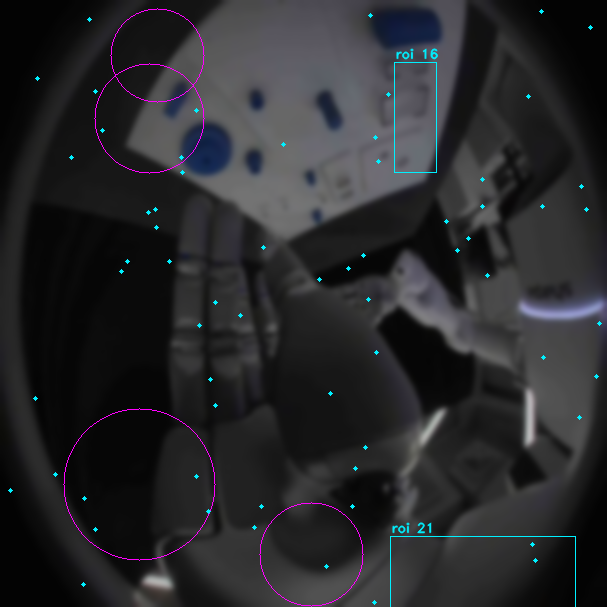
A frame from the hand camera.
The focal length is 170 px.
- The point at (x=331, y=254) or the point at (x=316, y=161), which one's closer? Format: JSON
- {"answer": "point at (x=316, y=161)"}
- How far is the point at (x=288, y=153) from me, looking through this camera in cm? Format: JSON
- {"answer_cm": 20.6}
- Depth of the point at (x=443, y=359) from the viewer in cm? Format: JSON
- {"answer_cm": 99.8}
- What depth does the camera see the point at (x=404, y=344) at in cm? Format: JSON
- {"answer_cm": 109.2}
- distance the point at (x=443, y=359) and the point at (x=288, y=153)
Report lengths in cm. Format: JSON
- {"answer_cm": 147.0}
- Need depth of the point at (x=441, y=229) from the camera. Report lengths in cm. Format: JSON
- {"answer_cm": 110.2}
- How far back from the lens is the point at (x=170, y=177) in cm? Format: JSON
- {"answer_cm": 17.5}
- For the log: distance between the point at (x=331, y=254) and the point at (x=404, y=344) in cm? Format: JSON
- {"answer_cm": 88.2}
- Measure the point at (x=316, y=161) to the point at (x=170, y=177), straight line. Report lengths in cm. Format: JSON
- {"answer_cm": 22.1}
